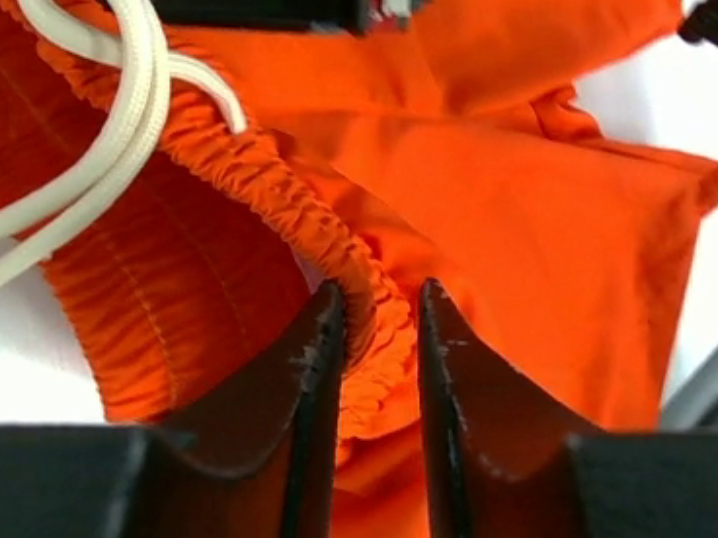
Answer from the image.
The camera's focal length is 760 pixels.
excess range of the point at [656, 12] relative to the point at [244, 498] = 34.8 centimeters
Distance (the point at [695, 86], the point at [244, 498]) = 53.9 centimeters
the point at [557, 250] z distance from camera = 39.3 centimeters
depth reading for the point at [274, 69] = 24.3 centimeters
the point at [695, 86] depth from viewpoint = 50.9 centimeters
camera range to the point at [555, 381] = 41.3 centimeters
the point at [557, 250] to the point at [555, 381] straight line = 7.3 centimeters
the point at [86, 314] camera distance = 18.2 centimeters
